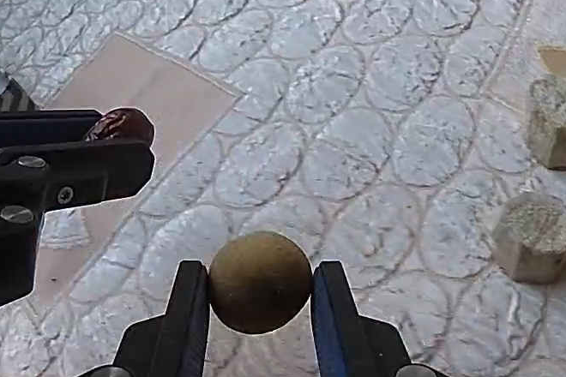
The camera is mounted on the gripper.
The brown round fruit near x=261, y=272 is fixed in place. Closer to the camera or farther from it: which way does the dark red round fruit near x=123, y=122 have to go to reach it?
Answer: closer
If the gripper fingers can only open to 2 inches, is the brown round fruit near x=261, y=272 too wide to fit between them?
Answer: no
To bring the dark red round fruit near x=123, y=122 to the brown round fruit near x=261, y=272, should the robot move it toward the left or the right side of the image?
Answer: right
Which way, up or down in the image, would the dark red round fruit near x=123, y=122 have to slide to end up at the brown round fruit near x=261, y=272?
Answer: down
